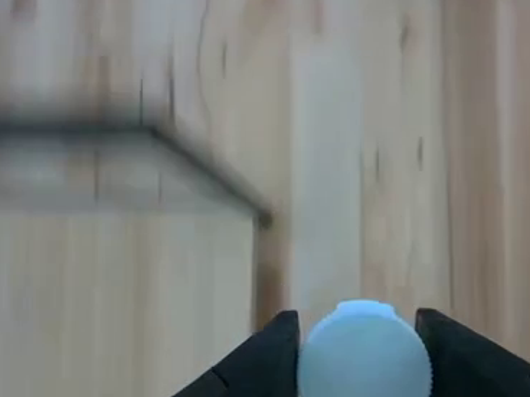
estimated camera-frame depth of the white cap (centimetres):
9.1
